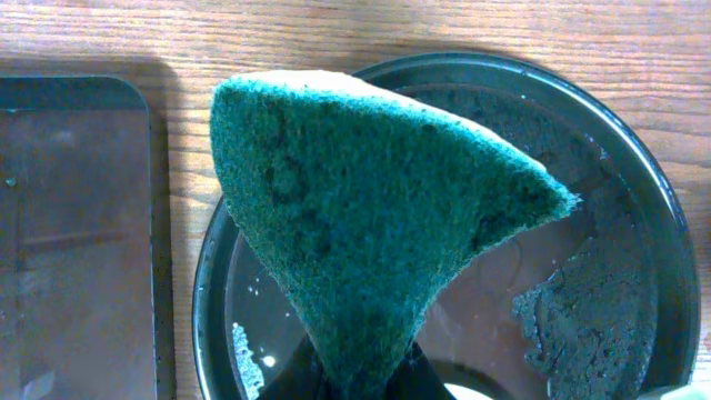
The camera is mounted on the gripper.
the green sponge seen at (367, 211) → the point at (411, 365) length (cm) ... 3.1
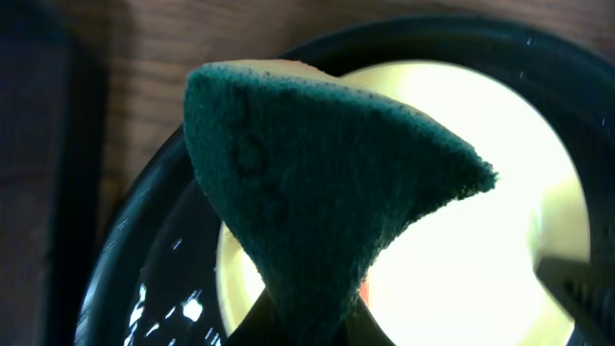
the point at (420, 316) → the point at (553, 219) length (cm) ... 9.1
